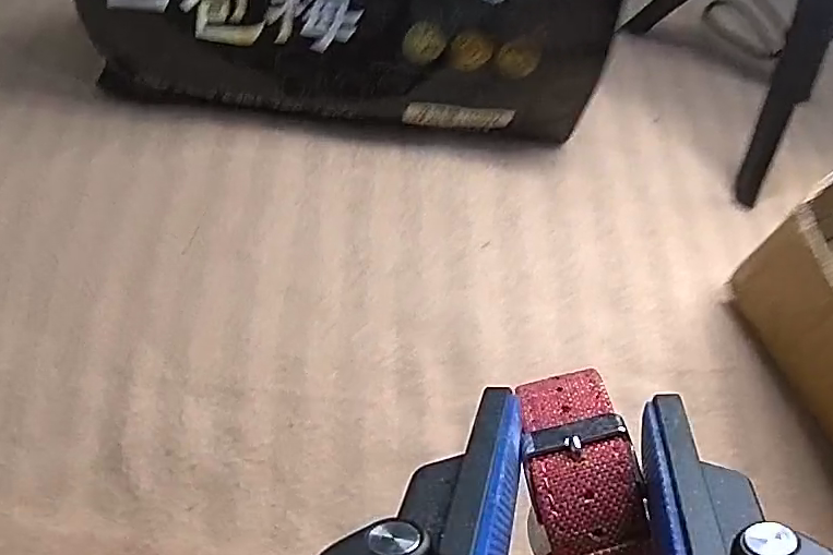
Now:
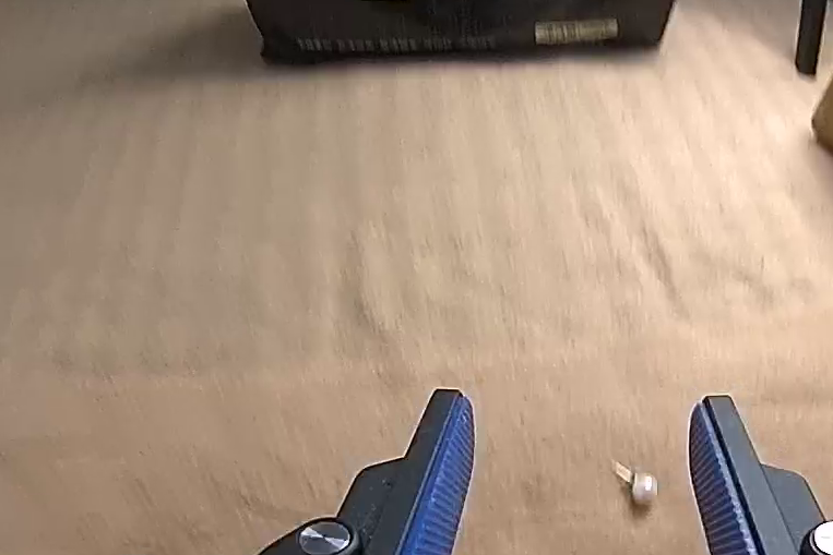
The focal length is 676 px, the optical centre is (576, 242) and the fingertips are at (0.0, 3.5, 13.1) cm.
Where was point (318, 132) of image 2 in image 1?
[128, 200]
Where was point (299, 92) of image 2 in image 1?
[125, 139]
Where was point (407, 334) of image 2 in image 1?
[162, 501]
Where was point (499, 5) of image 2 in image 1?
[366, 71]
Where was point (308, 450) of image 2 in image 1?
out of view
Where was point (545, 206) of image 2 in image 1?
[353, 361]
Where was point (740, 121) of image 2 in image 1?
[637, 269]
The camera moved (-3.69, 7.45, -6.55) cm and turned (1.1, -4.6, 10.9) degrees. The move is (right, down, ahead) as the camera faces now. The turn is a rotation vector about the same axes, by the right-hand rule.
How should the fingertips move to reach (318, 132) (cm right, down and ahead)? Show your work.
Match in image 1: (128, 200)
Lens distortion: too large to triangulate
Estimated depth: about 30.8 cm
Right of the camera: about -12.5 cm
Down from the camera: about -5.3 cm
From the fingertips = (right, down, depth) - fingertips = (-12.5, -5.3, 30.8) - (0.0, 3.5, 13.1) = (-12.5, -8.8, 17.7) cm
If I closed now, would that point be between the fingertips? no
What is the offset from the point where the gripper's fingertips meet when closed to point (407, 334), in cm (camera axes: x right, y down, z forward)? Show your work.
Match in image 1: (162, 501)
Lens distortion: too large to triangulate
Estimated depth: about 24.9 cm
Right of the camera: about -6.4 cm
Down from the camera: about 3.5 cm
From the fingertips = (right, down, depth) - fingertips = (-6.4, 3.5, 24.9) - (0.0, 3.5, 13.1) = (-6.4, 0.0, 11.8) cm
If I closed now, would that point be between the fingertips? no
